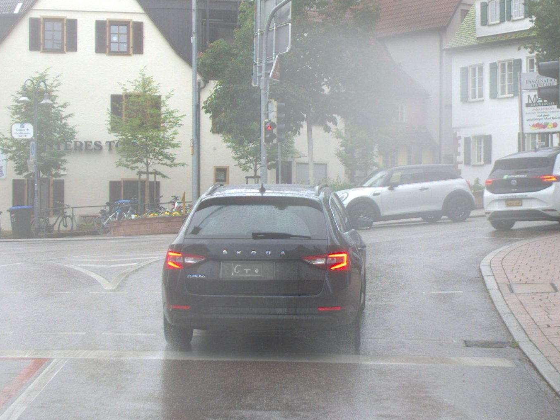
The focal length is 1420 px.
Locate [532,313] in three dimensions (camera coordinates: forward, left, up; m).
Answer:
(15.73, -2.79, -1.14)

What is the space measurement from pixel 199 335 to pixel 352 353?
137cm

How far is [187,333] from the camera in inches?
462

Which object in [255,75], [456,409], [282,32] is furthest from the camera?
[255,75]

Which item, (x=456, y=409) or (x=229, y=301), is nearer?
(x=456, y=409)

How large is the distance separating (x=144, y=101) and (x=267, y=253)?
4110 centimetres

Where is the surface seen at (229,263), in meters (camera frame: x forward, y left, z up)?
(11.67, 0.42, -0.43)

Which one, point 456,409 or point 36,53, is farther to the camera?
point 36,53

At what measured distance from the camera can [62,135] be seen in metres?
51.1

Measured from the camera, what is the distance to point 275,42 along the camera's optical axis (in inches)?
1425

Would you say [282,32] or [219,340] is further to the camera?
[282,32]

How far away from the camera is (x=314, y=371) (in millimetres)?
11642

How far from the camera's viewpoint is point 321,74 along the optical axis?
135 ft

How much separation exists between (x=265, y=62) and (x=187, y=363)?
29344 millimetres

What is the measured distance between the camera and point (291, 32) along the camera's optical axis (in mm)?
35941

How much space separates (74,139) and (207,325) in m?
40.1

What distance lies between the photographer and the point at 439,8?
255 ft

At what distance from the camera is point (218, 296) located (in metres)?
11.7

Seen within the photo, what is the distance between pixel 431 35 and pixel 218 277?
220 ft

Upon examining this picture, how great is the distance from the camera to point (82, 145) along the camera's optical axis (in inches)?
2136

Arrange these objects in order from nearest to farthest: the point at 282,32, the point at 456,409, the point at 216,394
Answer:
the point at 456,409, the point at 216,394, the point at 282,32

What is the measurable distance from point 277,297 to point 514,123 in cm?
5499

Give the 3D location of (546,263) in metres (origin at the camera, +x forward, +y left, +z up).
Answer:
(20.49, -3.83, -0.76)
